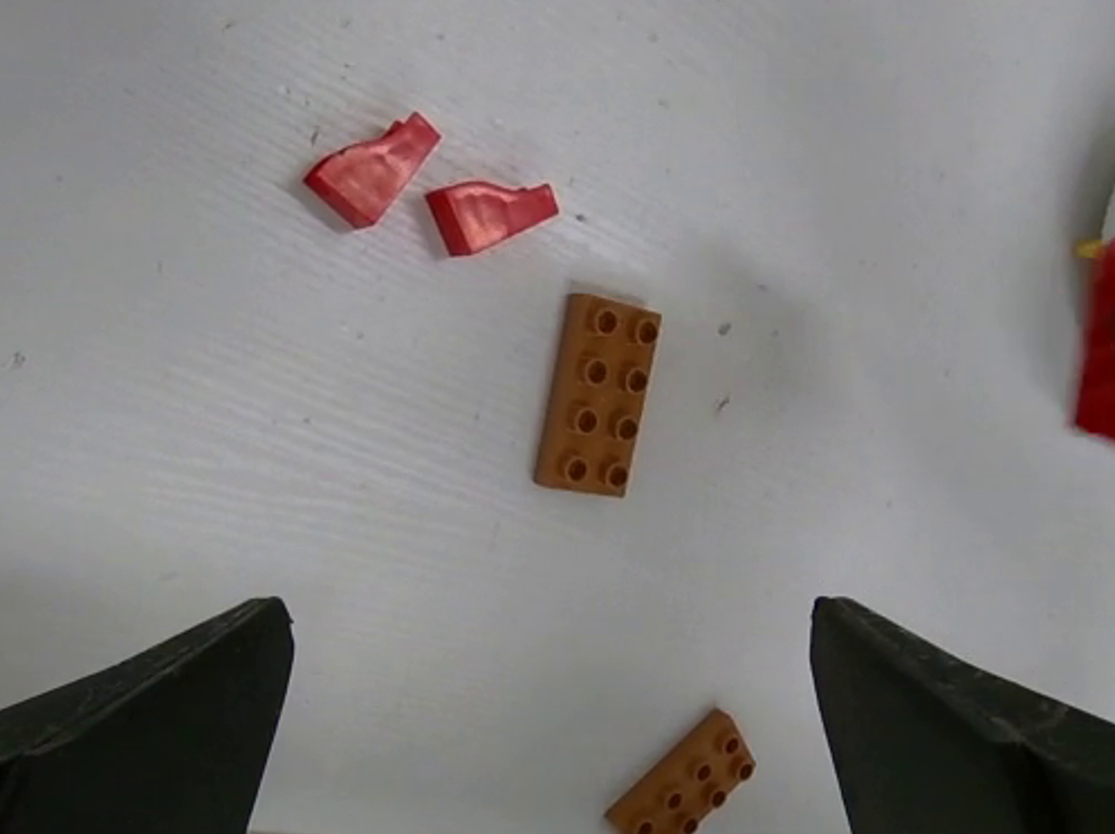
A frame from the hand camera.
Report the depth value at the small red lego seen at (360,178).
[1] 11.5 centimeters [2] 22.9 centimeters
[2]
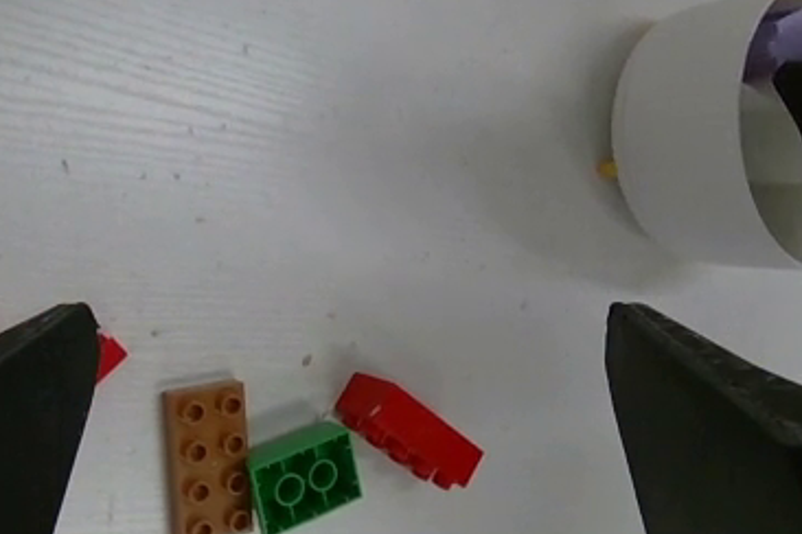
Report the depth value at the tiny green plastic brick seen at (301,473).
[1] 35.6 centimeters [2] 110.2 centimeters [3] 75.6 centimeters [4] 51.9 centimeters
[1]
